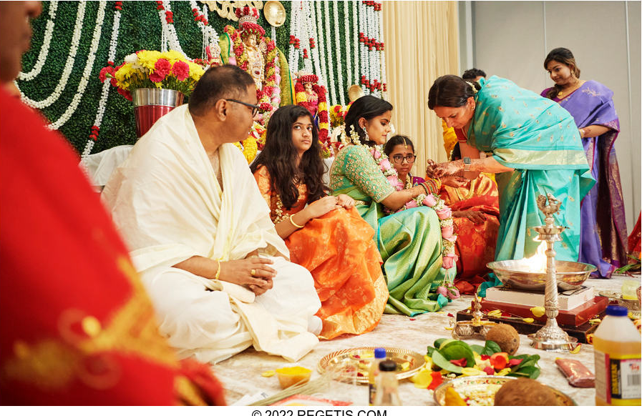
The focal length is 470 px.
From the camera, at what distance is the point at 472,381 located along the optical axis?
1.63 metres

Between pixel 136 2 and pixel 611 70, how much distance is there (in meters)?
5.87

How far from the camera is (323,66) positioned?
5176 mm

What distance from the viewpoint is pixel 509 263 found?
285 centimetres

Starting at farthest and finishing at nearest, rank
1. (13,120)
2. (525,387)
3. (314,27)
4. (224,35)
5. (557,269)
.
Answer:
1. (314,27)
2. (224,35)
3. (557,269)
4. (525,387)
5. (13,120)

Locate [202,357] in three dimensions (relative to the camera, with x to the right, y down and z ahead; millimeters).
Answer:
(-507, 640, 2030)

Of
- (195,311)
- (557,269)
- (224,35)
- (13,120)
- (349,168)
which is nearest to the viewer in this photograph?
(13,120)

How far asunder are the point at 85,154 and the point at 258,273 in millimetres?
1950

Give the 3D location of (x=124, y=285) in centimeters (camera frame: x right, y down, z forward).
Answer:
(-21, 8, 51)

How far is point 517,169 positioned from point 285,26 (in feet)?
8.79

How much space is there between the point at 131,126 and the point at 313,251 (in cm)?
186

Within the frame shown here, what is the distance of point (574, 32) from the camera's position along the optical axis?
6.51 meters

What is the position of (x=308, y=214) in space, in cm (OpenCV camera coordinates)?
(-8, 4, 282)

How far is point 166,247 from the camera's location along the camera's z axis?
80.8 inches

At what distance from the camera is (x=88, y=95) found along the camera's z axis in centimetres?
341

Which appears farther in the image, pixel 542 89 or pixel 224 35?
pixel 542 89

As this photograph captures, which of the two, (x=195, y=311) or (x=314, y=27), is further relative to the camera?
(x=314, y=27)

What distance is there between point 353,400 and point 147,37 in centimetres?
323

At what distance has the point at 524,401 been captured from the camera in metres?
1.31

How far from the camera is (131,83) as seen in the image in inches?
119

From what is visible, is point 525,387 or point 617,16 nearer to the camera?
point 525,387

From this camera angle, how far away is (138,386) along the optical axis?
0.50m

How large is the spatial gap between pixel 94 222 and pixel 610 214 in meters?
5.00
